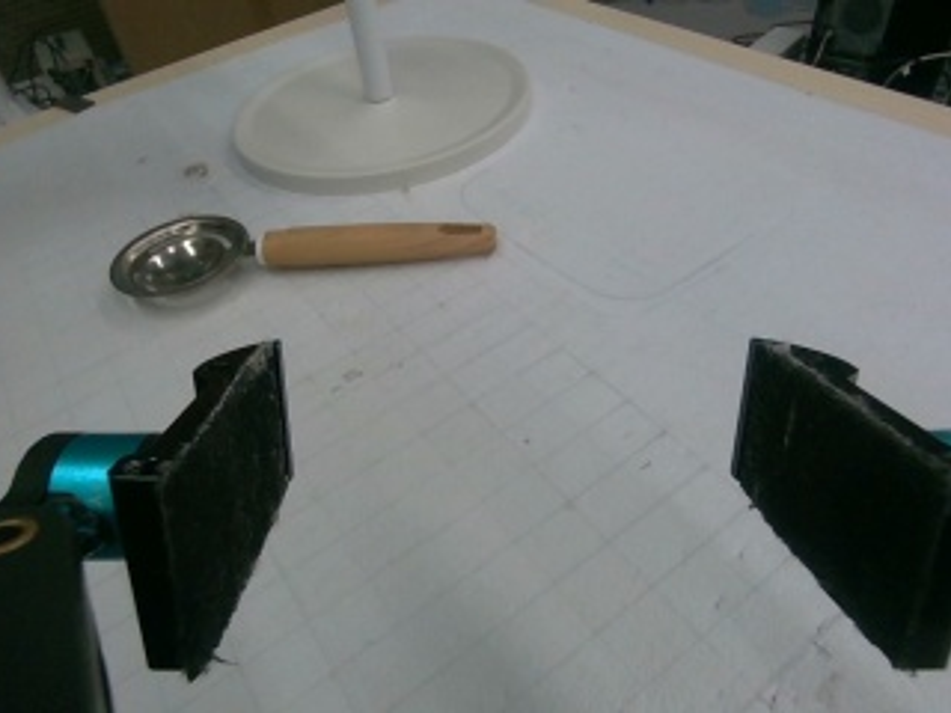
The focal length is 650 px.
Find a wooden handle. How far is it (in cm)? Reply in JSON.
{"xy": [307, 245], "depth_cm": 32.7}
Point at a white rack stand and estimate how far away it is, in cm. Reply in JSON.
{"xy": [375, 90], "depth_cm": 43.9}
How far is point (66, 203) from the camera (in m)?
0.43
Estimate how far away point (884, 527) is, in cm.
7.1
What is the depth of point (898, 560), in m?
0.07
